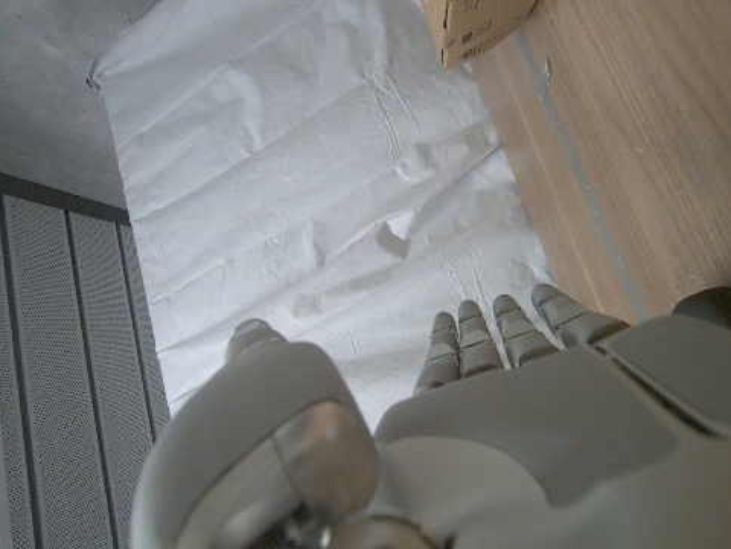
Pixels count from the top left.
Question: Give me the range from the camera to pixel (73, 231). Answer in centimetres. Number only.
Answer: 142.3

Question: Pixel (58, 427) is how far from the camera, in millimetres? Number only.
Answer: 1158

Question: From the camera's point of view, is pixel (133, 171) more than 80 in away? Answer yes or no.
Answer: no

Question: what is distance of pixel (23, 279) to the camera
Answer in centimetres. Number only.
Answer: 123.2

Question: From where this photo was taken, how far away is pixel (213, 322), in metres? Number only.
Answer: 0.775

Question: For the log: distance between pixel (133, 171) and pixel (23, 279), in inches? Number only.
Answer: 27.5

